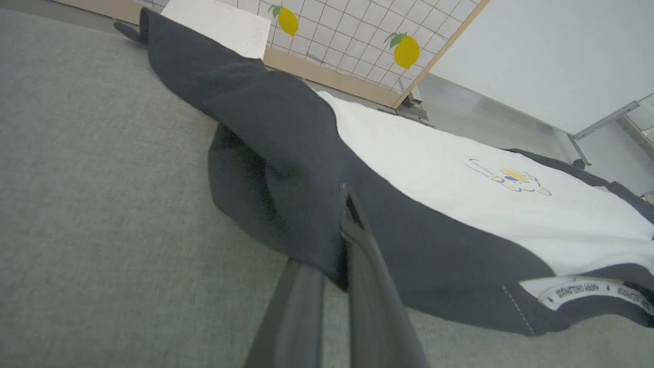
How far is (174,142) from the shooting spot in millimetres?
177

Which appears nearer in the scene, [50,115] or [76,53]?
[50,115]

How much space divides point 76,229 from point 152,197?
0.04 m

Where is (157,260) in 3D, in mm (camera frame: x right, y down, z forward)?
(-93, 47, 135)

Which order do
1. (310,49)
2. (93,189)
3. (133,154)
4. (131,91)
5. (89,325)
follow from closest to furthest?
(89,325) → (93,189) → (133,154) → (131,91) → (310,49)

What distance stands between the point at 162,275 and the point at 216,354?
0.165ft

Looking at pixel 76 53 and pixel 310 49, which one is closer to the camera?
pixel 76 53

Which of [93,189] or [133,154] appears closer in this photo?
[93,189]

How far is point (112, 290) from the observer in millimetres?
121

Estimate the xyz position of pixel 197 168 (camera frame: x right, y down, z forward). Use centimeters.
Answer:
(-8.9, -0.4, 17.2)

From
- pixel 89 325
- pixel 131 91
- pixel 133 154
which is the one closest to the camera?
pixel 89 325

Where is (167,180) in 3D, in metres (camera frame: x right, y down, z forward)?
(-0.103, 0.003, 0.160)

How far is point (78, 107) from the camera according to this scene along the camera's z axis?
165 millimetres

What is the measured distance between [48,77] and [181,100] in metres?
0.09

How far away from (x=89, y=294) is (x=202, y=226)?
0.199 feet

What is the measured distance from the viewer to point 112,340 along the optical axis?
0.367 feet

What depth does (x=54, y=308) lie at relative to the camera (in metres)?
0.11

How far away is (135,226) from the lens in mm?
140

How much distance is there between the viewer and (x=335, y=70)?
72.6 centimetres

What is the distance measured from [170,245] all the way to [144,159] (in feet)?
0.20

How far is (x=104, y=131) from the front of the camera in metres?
0.16

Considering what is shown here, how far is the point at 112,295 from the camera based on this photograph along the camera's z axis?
4.74 inches

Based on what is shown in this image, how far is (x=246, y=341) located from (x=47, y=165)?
15.4 centimetres
